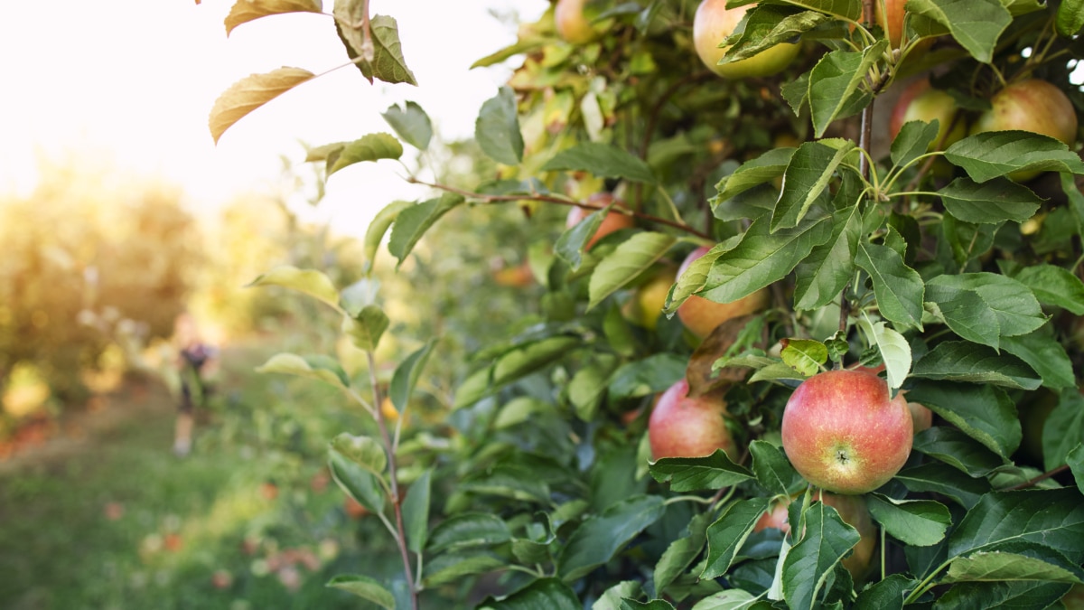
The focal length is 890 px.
Please give distance of the apple near <846, 431> from the green leaf near <975, 366>. Use centimetres. Return JSON.
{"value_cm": 9}

How long is the green leaf near <975, 366>? Use centimetres. Return JSON.
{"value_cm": 7}

the apple near <846, 431> broader than 10cm
Return JSON.
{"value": false}

So how far away from us is the apple near <846, 431> in this picture? Use centimetres. Return JSON.
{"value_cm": 48}

